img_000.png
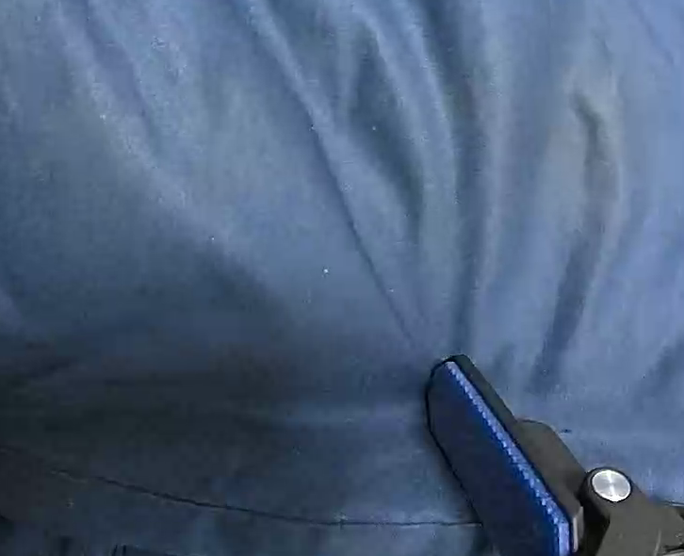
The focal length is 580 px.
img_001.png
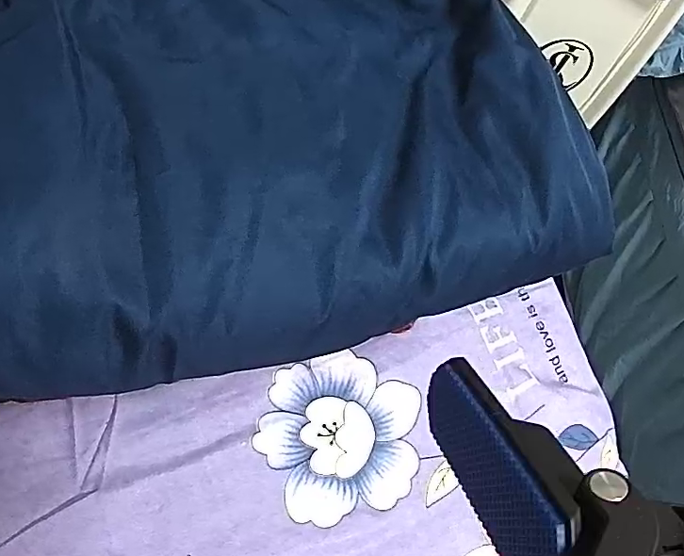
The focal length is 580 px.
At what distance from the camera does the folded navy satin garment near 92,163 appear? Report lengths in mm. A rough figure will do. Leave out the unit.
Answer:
206
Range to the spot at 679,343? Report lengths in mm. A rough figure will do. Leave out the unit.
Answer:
1055
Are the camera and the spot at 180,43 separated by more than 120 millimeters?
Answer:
yes
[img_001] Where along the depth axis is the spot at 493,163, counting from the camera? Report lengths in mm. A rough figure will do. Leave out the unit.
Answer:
282
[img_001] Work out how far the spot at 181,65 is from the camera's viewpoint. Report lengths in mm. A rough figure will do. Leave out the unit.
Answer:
246
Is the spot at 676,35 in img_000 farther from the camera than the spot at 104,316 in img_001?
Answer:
no
